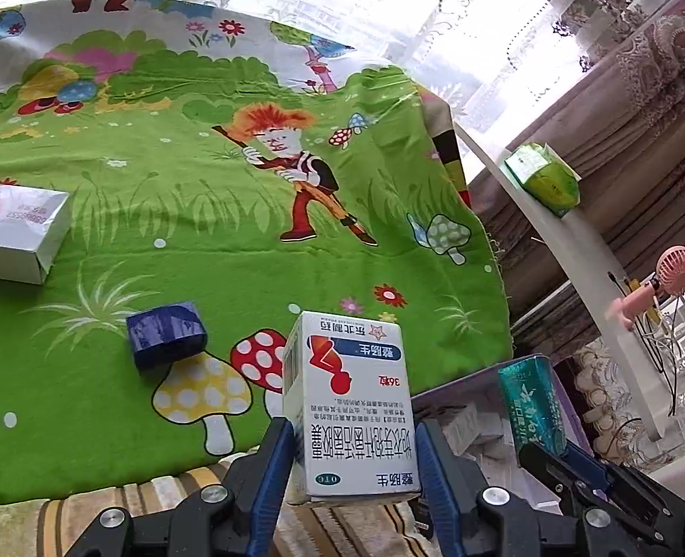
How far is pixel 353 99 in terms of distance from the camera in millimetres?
474

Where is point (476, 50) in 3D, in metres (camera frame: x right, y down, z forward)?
(0.284, -0.519, 0.637)

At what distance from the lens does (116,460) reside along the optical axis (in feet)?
0.501

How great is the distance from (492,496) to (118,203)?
0.330 metres

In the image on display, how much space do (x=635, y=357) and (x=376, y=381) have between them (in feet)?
1.793

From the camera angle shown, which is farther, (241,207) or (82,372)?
(241,207)

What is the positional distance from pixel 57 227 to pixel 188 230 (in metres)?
0.115

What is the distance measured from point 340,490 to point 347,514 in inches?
2.71

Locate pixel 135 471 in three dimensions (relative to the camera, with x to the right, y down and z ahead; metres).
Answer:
(-0.118, 0.103, 0.154)

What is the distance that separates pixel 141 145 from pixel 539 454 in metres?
0.451

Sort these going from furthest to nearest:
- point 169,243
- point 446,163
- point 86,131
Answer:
point 446,163, point 86,131, point 169,243

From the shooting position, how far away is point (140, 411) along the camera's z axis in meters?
0.179

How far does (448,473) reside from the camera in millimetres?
81

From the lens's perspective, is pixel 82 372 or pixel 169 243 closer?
pixel 82 372

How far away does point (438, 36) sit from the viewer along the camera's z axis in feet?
1.988

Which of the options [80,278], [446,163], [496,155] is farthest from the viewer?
[496,155]

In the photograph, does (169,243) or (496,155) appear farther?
(496,155)

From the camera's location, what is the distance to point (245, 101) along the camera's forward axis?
45.1cm

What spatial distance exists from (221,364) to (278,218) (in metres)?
0.170

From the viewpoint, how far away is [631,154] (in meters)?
0.810

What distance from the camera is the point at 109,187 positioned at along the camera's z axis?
274mm

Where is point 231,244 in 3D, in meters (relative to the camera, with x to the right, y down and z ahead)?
(-0.095, -0.031, 0.298)

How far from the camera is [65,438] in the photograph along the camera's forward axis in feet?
0.472
